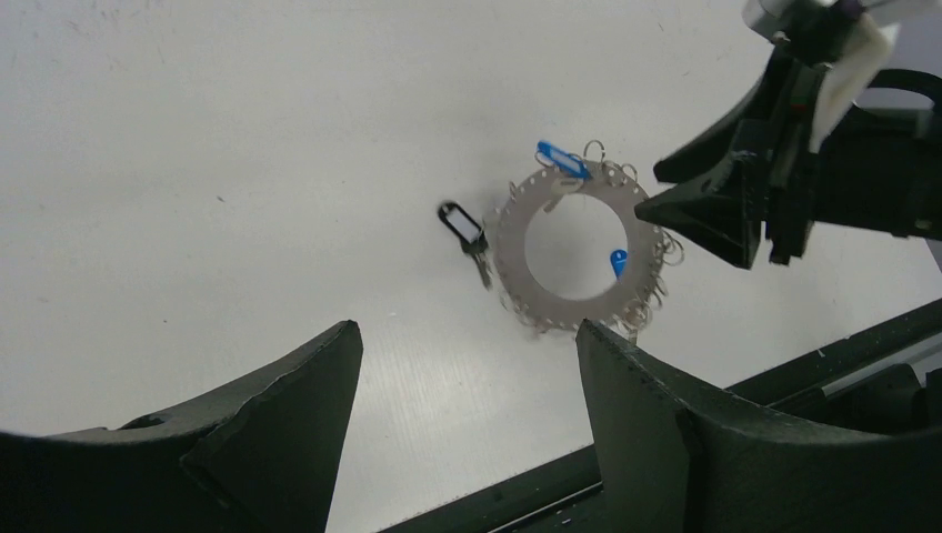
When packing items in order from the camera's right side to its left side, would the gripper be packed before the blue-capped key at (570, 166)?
No.
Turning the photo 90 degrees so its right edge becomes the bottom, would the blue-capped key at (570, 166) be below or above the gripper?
Below.
